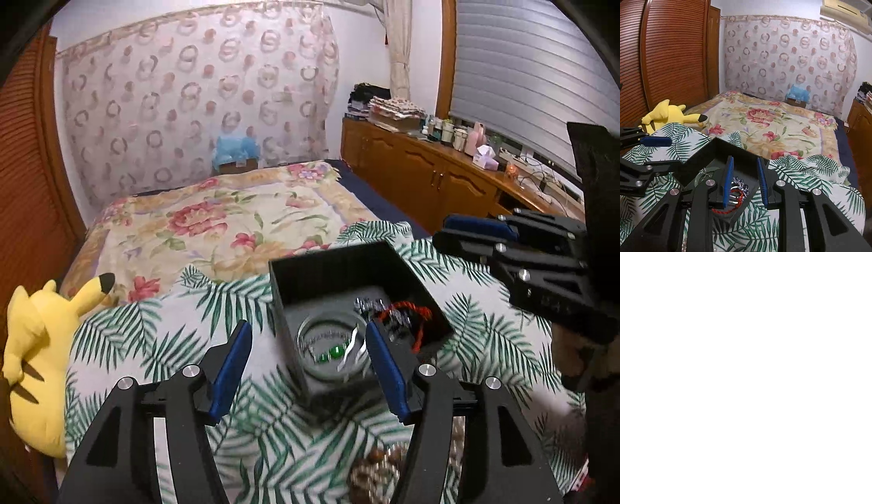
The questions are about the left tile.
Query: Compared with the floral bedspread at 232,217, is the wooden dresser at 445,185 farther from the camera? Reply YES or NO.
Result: YES
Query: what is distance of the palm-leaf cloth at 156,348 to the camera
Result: 0.199 m
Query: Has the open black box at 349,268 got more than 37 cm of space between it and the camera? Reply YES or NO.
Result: NO
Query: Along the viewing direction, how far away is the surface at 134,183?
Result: 1.494 m
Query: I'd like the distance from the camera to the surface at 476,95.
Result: 1.067 m
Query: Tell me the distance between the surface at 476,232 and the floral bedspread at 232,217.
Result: 0.913 m
